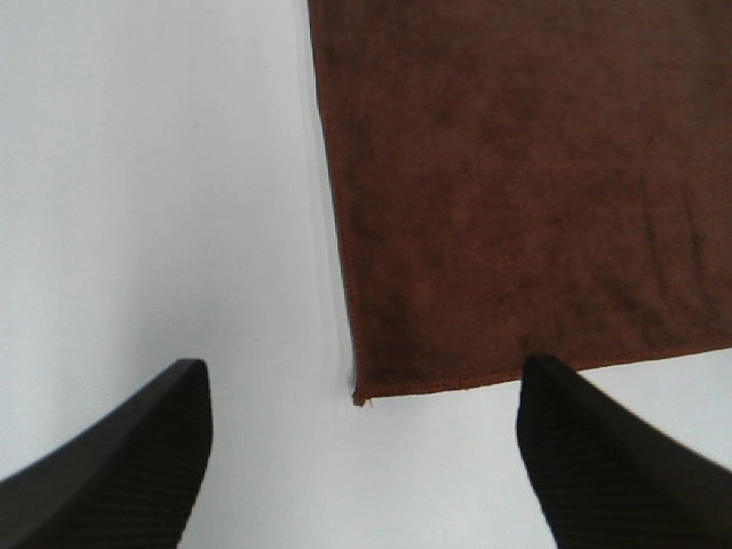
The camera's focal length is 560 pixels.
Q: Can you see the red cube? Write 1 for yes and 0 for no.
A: 0
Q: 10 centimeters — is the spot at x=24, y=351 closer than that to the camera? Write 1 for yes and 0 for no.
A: 0
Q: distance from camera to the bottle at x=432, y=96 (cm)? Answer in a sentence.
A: I can't answer that: there isn't a bottle in the photo.
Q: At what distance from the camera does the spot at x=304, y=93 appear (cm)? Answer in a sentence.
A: The z-distance from the camera to the spot at x=304, y=93 is 27.5 centimeters.
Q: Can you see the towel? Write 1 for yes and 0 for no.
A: 1
